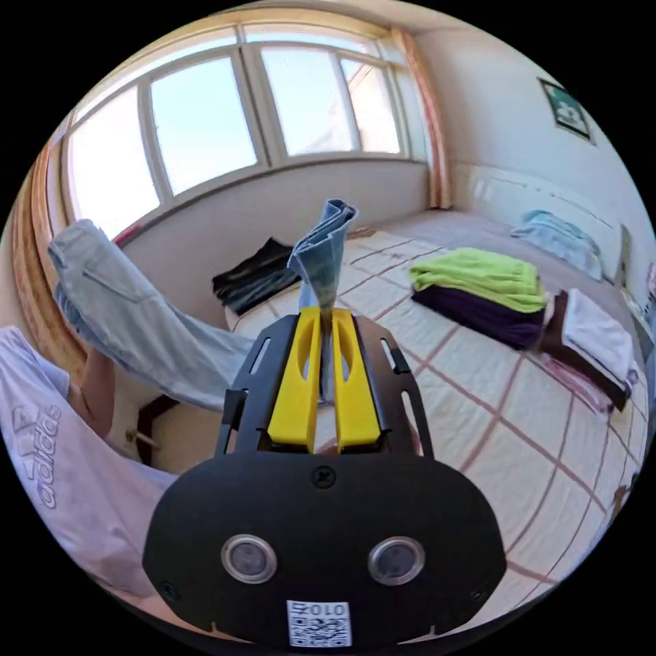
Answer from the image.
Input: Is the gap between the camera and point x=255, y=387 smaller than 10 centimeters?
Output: yes
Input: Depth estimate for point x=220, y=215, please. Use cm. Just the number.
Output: 84.5
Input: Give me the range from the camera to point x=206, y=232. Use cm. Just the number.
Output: 84.8
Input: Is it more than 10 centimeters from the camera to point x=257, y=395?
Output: no
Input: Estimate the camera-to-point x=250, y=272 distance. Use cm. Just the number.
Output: 66.4
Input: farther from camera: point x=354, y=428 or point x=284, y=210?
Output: point x=284, y=210
